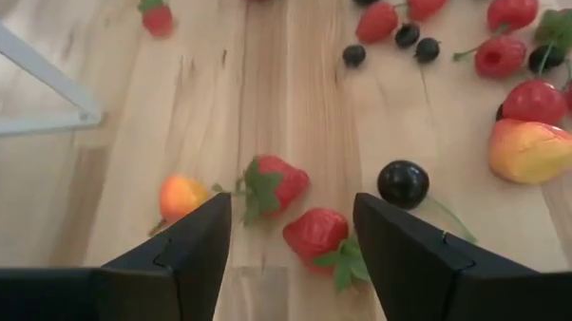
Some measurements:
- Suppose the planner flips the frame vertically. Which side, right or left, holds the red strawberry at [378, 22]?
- right
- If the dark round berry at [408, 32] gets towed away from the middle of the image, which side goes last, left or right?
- left
